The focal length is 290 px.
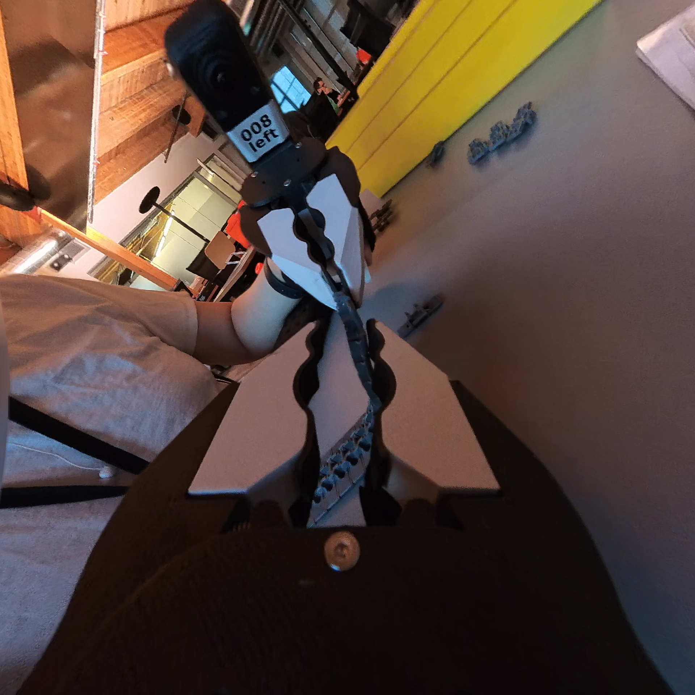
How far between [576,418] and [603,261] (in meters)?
0.073

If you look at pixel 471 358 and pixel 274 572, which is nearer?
pixel 274 572

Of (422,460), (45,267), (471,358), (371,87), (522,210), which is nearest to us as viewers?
(422,460)

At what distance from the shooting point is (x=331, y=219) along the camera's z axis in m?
0.177

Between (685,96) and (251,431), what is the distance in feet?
0.782

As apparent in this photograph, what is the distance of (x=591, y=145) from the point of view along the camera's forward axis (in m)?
0.169

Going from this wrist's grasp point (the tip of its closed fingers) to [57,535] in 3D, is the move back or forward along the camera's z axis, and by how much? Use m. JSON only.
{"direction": "forward", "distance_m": 0.081}

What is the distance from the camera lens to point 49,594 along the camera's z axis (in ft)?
0.722

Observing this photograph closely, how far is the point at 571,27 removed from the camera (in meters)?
0.259

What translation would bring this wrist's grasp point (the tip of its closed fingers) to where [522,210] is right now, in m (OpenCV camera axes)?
(0.113, -0.074, 0.032)

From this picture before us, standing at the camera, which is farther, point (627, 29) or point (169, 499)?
point (627, 29)

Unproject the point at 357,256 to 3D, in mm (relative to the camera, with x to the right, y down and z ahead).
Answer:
(6, -52, 167)

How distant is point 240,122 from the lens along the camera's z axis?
199 mm

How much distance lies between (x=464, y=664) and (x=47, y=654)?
0.060 metres

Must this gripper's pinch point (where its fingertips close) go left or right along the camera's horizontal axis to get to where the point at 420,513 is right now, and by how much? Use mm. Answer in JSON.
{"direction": "right", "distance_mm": 16}

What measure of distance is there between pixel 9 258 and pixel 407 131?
5988 mm

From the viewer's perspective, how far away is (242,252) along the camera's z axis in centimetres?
291.6

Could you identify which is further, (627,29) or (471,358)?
(627,29)

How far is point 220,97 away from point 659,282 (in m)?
0.246

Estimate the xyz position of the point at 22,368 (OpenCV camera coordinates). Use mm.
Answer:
(-290, 19, 261)

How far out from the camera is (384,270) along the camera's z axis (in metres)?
0.292

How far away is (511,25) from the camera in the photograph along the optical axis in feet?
0.861

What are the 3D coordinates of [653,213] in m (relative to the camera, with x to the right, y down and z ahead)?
(0.129, -0.057, 0.123)

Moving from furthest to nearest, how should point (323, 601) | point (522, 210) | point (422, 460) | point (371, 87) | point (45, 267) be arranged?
point (45, 267), point (371, 87), point (522, 210), point (422, 460), point (323, 601)

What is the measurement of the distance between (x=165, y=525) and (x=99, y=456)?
11.17 inches

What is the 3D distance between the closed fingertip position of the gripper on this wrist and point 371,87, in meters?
0.310

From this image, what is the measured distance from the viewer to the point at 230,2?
432.1 centimetres
